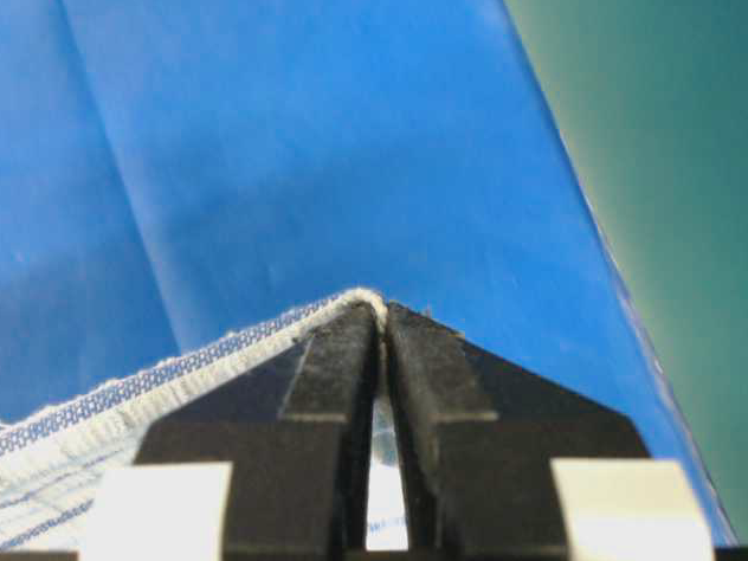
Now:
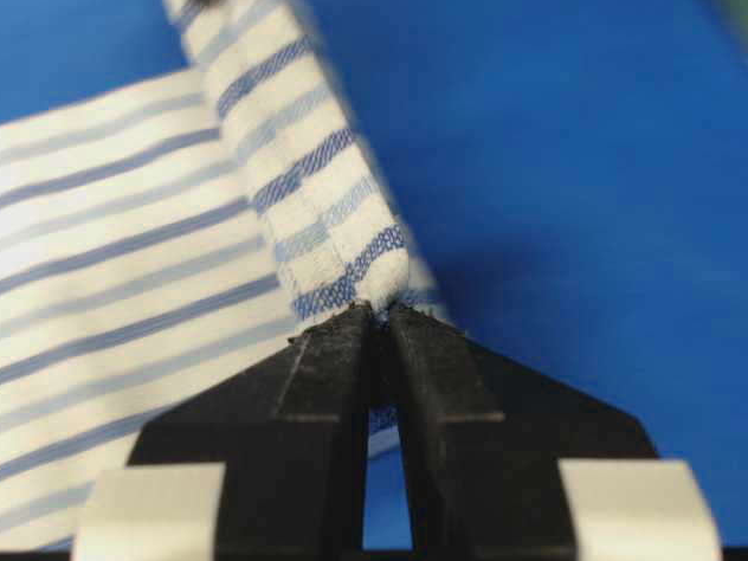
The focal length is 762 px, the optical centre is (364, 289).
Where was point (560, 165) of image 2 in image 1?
hidden
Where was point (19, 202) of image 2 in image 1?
out of view
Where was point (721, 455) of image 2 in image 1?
out of view
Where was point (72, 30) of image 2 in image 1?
out of view
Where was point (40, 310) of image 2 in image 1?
out of view
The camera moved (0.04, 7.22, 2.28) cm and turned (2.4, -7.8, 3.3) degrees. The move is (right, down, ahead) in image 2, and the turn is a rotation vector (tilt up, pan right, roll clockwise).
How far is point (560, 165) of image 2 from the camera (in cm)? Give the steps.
Same point in image 1: hidden, so can't triangulate
Depth by eye ≈ 25.3 cm
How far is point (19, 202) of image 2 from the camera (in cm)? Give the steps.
Same point in image 1: out of view, so can't triangulate
Depth by eye ≈ 24.1 cm
